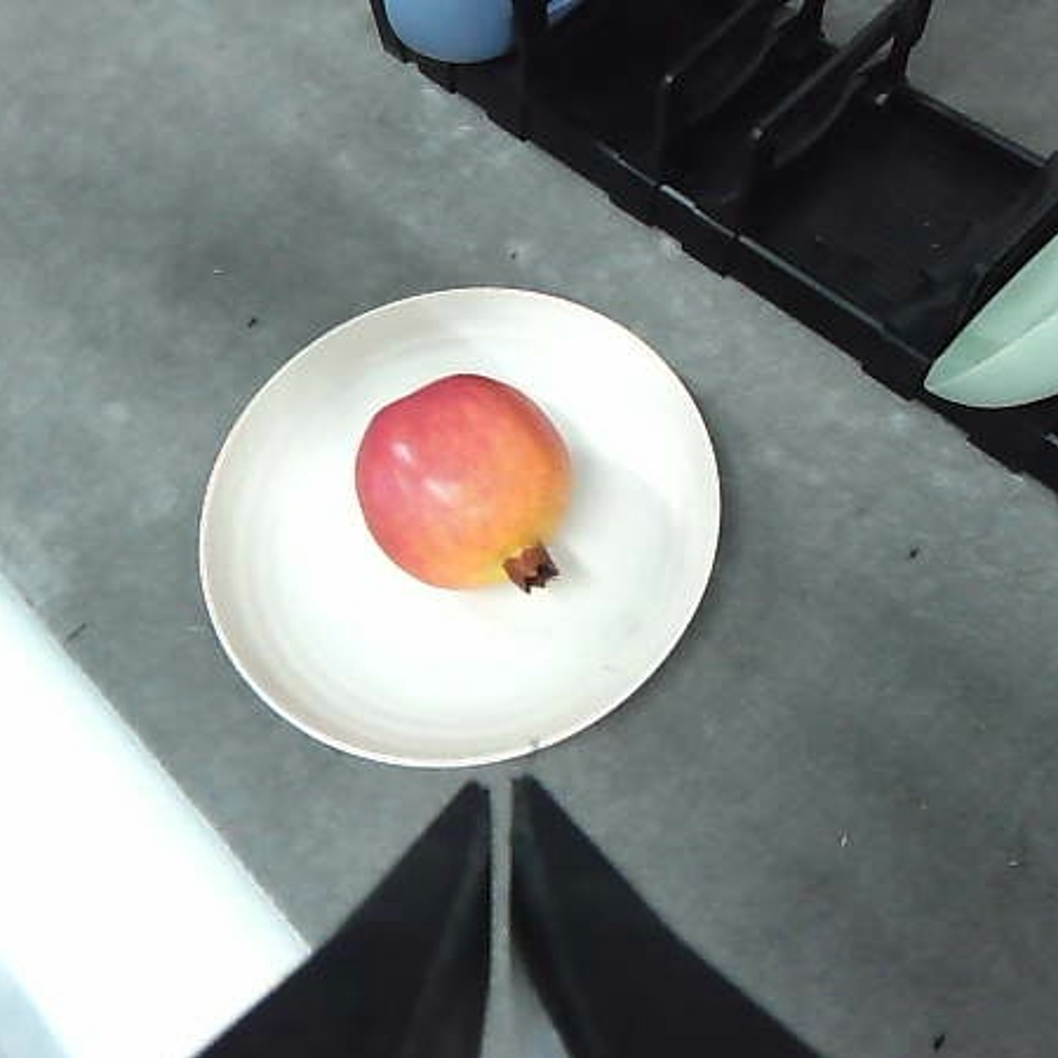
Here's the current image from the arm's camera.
Disregarding distance from the camera, which is smaller: the white plate @ <400, 671> or the pomegranate?
=> the pomegranate
Against the pomegranate, is the white plate @ <400, 671> down or up in the picture?
=> down
